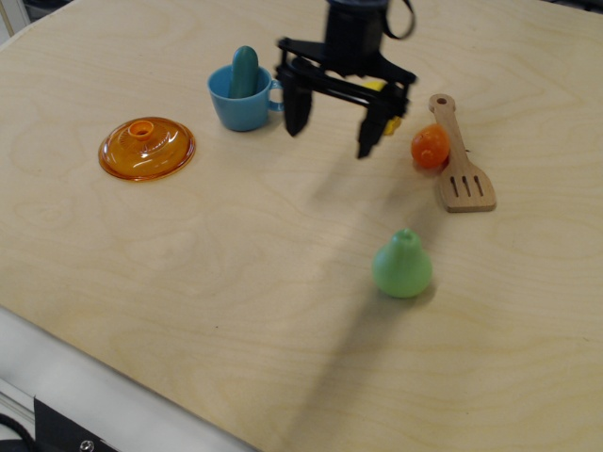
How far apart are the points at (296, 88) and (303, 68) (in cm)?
1.8
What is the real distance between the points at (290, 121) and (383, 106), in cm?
7.7
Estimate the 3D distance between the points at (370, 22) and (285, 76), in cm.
7.2
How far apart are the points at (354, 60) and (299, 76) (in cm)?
4.6
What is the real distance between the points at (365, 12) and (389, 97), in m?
0.061
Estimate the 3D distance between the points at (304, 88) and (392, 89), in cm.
6.5
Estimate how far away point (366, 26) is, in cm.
36.4
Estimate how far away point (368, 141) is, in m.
0.410
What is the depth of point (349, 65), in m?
0.384
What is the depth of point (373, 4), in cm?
35.5
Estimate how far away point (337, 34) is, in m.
0.374
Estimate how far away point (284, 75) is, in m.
0.407
